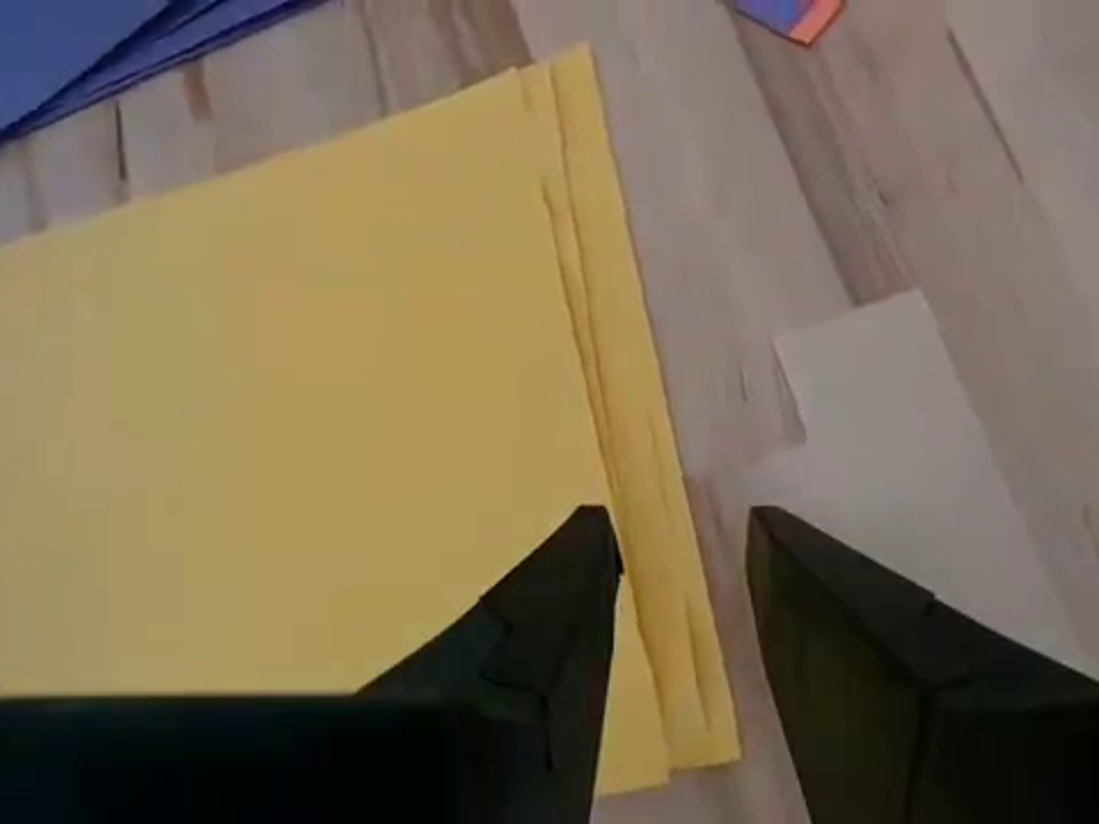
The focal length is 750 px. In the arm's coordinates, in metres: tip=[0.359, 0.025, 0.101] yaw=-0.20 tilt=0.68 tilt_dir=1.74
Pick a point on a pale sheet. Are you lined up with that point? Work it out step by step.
Pale sheet: at (898, 468)
Spot straight below the gripper: (763, 577)
Gap right in the image ≈ 0.038 m
Gap up in the image ≈ 0.029 m
Image right, in the arm's axes = (cos(yaw), sin(yaw)) = (cos(-0.20), sin(-0.20)) = (0.980, -0.199)
Image up, in the arm's axes = (-sin(yaw), cos(yaw)) = (0.199, 0.980)
Move = gap right × image right + gap up × image up = 0.038 × (0.980, -0.199) + 0.029 × (0.199, 0.980) = (0.043, 0.021) m
Target = tip + move = (0.359, 0.025) + (0.043, 0.021) = (0.402, 0.046) m
Length of the move = √(0.043² + 0.021²) = 0.048 m
Lined up (within 0.02 m)? 0.048 ≥ 0.02, so no
